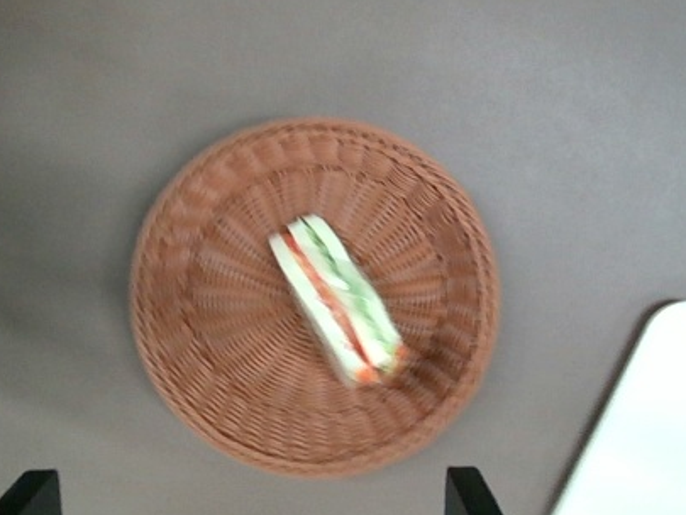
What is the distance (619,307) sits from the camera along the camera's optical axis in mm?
585

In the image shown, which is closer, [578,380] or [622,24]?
[622,24]

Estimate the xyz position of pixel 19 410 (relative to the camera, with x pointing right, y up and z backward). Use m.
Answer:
(-0.297, -0.141, -0.594)

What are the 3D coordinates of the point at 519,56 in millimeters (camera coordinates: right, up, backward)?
(146, 166, -546)

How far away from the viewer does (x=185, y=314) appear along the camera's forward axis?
1.836 feet

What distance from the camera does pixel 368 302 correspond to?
488 mm

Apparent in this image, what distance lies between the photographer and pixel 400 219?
0.56 meters

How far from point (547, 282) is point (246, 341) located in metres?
0.27

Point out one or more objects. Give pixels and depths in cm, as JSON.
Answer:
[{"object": "basket", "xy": [210, 354], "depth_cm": 56.9}, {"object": "sandwich", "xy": [337, 300], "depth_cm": 49.0}]

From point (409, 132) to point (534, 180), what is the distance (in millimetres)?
115

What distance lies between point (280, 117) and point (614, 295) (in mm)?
330

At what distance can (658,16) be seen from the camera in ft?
1.78

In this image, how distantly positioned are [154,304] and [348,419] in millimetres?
193

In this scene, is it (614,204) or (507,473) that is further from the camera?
(507,473)

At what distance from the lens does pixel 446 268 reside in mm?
559

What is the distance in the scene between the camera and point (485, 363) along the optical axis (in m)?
0.54

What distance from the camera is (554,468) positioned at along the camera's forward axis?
61.1 centimetres
